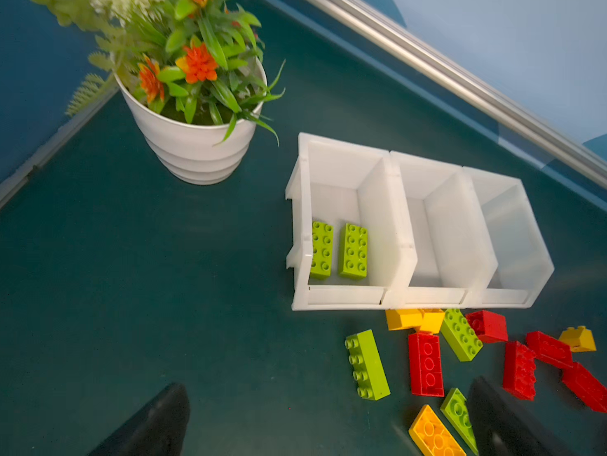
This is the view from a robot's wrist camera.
From the camera's view, relative to the flower pot at (202,161), the square yellow-orange brick at (402,319) is on the right.
Horizontal move in the image needed to bring the small lime green brick at (353,257) to the flower pot at (202,161): left.
Sliding the flower pot at (202,161) over to the small lime green brick at (353,257) would move it in the image in this vertical direction: down.
